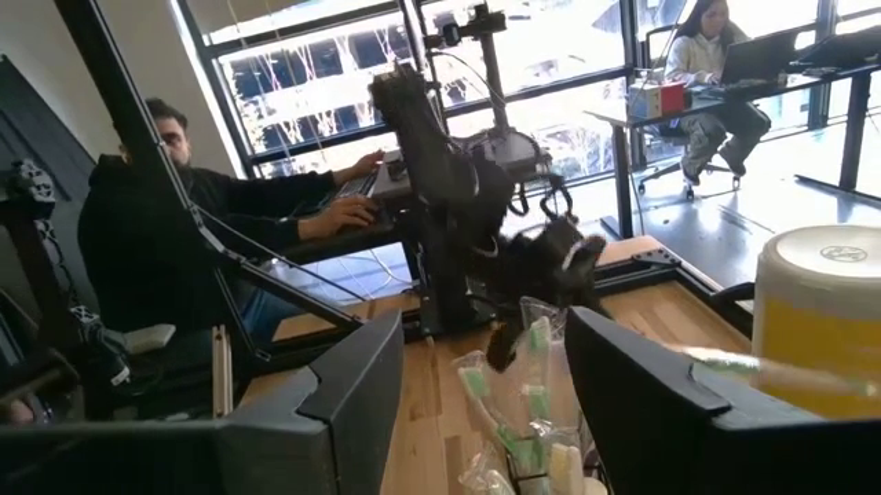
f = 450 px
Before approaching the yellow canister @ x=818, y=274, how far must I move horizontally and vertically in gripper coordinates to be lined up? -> Move 25 centimetres to the right and 7 centimetres down.
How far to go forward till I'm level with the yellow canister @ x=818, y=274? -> About 19 centimetres.
